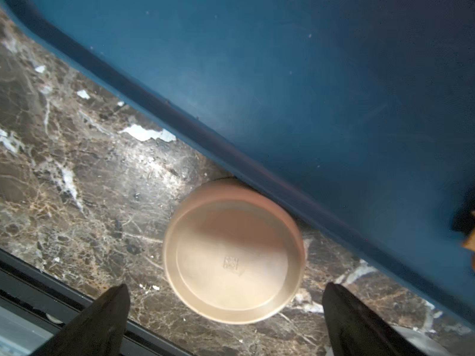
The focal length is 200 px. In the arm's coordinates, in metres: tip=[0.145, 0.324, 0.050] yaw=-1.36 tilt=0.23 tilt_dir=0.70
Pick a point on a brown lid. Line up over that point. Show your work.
Brown lid: at (258, 274)
Spot straight below the gripper: (226, 278)
Offset right in the image ≈ 0.017 m
Offset up in the image ≈ 0.003 m
Image right, in the arm's axes = (cos(yaw), sin(yaw)) = (cos(-1.36), sin(-1.36)) = (0.209, -0.978)
Image up, in the arm's axes = (-sin(yaw), cos(yaw)) = (0.978, 0.209)
Move = offset right × image right + offset up × image up = 0.017 × (0.209, -0.978) + 0.003 × (0.978, 0.209) = (0.006, -0.016) m
Goal = tip + move = (0.145, 0.324) + (0.006, -0.016) = (0.151, 0.308) m
Distance to move = √(0.006² + (-0.016)²) = 0.017 m
Lined up to begin with (within 0.02 m)? 0.017 < 0.02, so yes
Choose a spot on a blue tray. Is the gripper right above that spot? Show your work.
Blue tray: at (347, 102)
Spot straight below the gripper: (226, 278)
Offset right in the image ≈ 0.056 m
Offset up in the image ≈ 0.084 m
Image right, in the arm's axes = (cos(yaw), sin(yaw)) = (cos(-1.36), sin(-1.36)) = (0.209, -0.978)
Image up, in the arm's axes = (-sin(yaw), cos(yaw)) = (0.978, 0.209)
Move = offset right × image right + offset up × image up = 0.056 × (0.209, -0.978) + 0.084 × (0.978, 0.209) = (0.094, -0.037) m
Goal = tip + move = (0.145, 0.324) + (0.094, -0.037) = (0.239, 0.287) m
Distance to move = √(0.094² + (-0.037)²) = 0.101 m
Lined up (within 0.02 m)? 0.101 ≥ 0.02, so no
